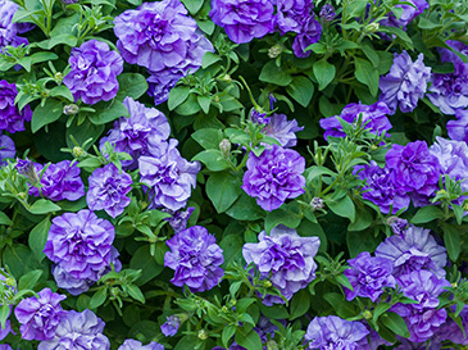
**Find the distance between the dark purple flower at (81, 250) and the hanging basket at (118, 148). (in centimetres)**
7 centimeters

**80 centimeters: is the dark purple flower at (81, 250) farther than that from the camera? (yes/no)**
Yes

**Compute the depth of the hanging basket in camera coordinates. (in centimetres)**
124 centimeters

